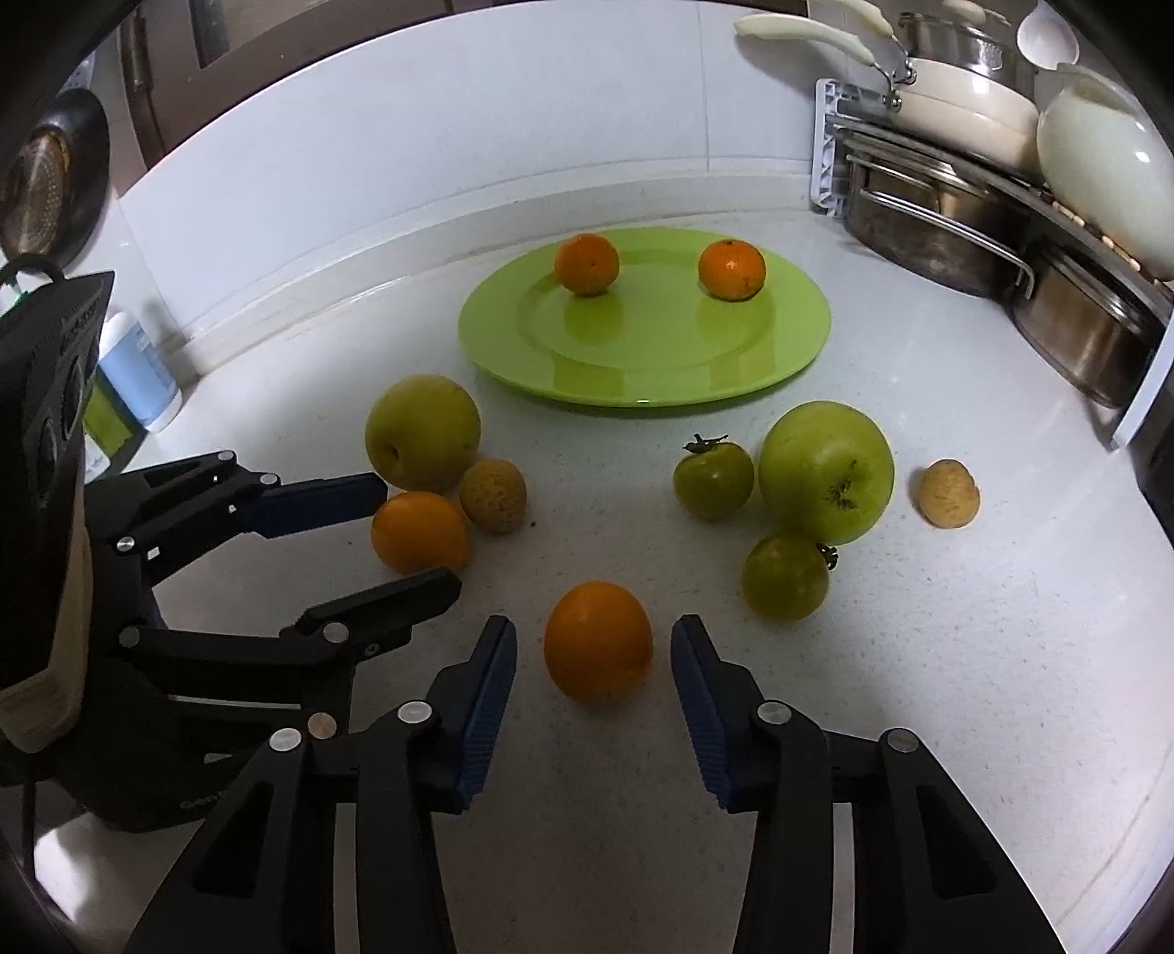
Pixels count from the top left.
Q: Splitting the picture with one vertical line so the green apple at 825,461 and the small orange at 596,647 land on different sides, which side gets the small orange at 596,647: right or left?
(A) right (B) left
A: B
Q: Drag the green apple horizontally toward the nearest side edge of the frame. Which of its sides is at the back, right or left?
(A) right (B) left
A: B
